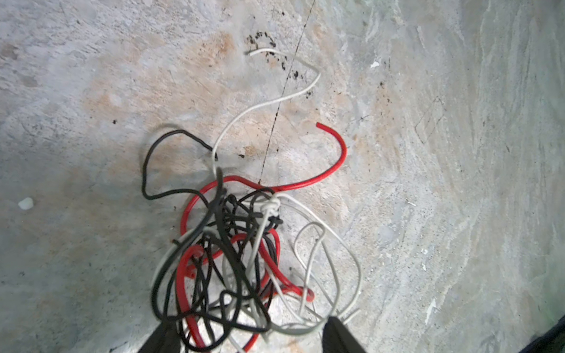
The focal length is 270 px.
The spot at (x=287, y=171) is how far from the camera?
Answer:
18 centimeters
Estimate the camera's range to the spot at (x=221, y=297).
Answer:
14 centimeters
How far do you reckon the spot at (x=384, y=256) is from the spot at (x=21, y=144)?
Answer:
24 centimeters
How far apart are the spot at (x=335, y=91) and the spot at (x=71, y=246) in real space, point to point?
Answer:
19 centimeters
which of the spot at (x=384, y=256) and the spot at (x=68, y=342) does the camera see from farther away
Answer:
the spot at (x=384, y=256)
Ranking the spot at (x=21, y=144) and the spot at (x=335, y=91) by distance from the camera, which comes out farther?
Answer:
the spot at (x=335, y=91)
